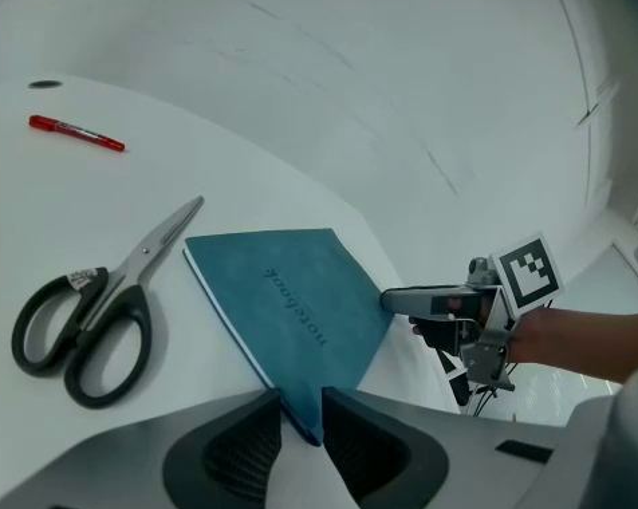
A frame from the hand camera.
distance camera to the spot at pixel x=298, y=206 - 12.2 inches
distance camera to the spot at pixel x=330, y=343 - 5.8 inches
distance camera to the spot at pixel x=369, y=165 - 28.1 inches
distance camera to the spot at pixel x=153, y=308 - 3.2 inches
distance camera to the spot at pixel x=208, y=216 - 6.3 inches
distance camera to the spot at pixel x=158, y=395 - 2.2 inches
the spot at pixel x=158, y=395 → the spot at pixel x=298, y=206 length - 11.3 inches
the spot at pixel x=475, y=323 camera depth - 7.4 inches
